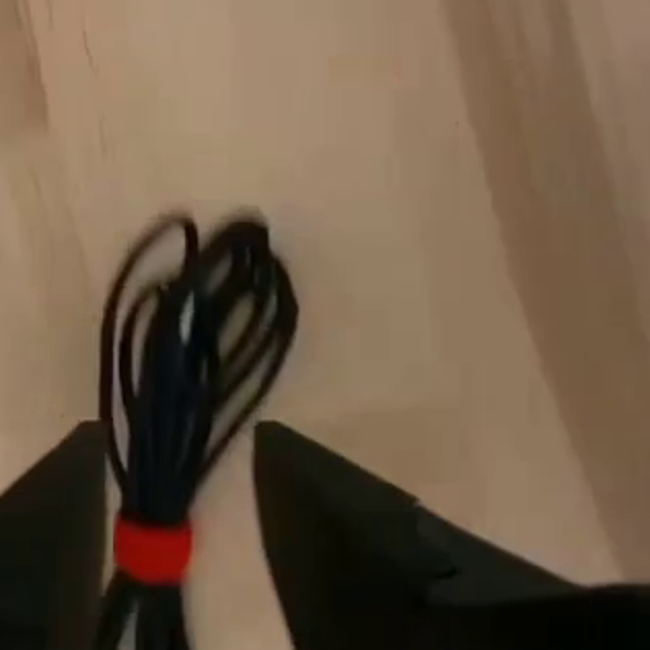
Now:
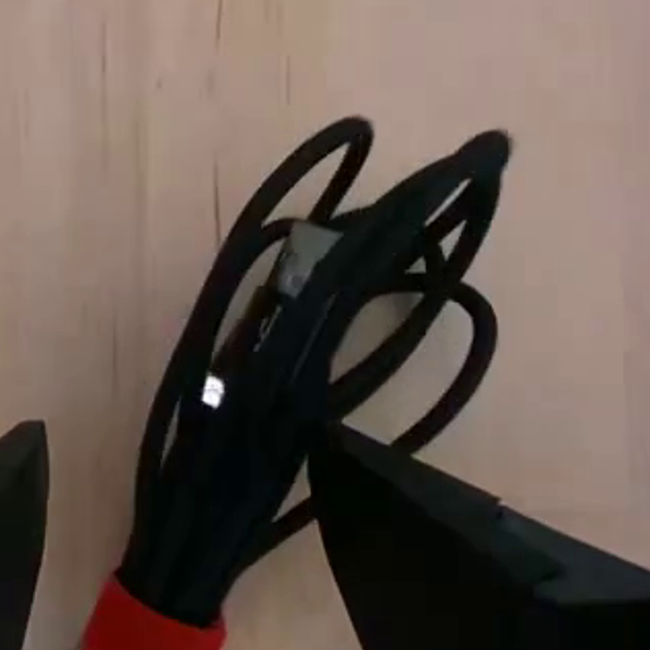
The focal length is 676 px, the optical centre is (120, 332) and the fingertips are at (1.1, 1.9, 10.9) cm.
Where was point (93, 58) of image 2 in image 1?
[31, 187]
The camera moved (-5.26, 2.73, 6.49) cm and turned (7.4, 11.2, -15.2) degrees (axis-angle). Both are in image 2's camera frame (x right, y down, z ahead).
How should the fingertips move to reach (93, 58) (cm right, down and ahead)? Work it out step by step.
Same point in image 1: (31, 187)
Lens distortion: small
Without the rotation = (31, 187) rotated by (-7.4, -11.2, 15.2) degrees = (-73, 235)
Parallax in y = 235 − 58 = 177 px
Pixels from centre = 235 − 332 = -97 px
Depth = (focal length × move down − pixels from centre × move ahead) ÷ parallax = (676 × 2.73 − (-97) × 6.49) ÷ 177 = (1845.48 − (-629.53)) ÷ 177 = 2475.01 ÷ 177 = 14.0 cm
Right of the camera = (x − centre x) × depth ÷ focal length = (93 − 120) × 14.0 ÷ 676 = -0.6 cm
Down from the camera = (y − centre y) × depth ÷ focal length = (58 − 332) × 14.0 ÷ 676 = -5.7 cm
Offset = (right, down, depth) − fingertips = (-0.6, -5.7, 14.0) − (1.1, 1.9, 10.9) = (-1.7, -7.6, 3.1) cm
Between the fingers? no
